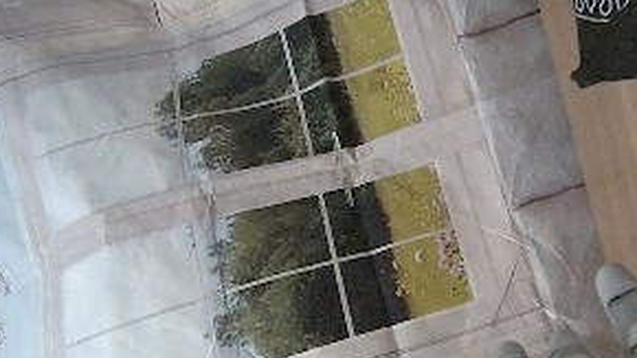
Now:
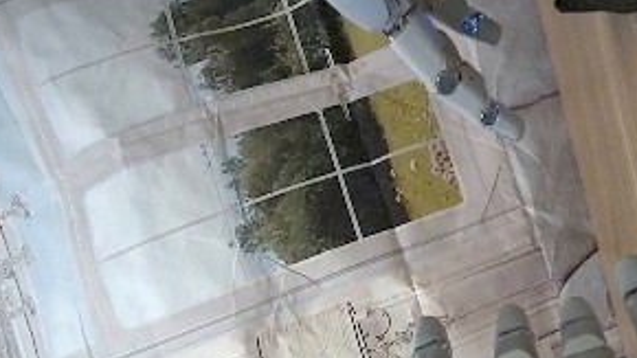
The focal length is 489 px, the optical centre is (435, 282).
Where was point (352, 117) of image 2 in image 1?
[355, 203]
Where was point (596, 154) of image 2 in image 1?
[627, 254]
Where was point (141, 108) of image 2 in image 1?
[133, 185]
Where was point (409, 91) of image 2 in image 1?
[419, 177]
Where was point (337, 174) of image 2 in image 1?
[332, 263]
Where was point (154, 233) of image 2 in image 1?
[127, 318]
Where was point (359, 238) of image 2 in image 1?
[351, 335]
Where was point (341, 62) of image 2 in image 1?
[349, 146]
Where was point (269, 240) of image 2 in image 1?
[249, 333]
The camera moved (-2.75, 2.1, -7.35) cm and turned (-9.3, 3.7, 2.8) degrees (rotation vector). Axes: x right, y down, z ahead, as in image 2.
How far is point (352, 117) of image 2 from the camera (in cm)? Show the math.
Same point in image 1: (355, 203)
Lens distortion: small, but non-square pixels can throw off triangulation
Estimated depth ≈ 56.6 cm
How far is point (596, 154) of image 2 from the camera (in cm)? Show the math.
Same point in image 1: (627, 254)
Lens distortion: small, but non-square pixels can throw off triangulation
Estimated depth ≈ 49.1 cm
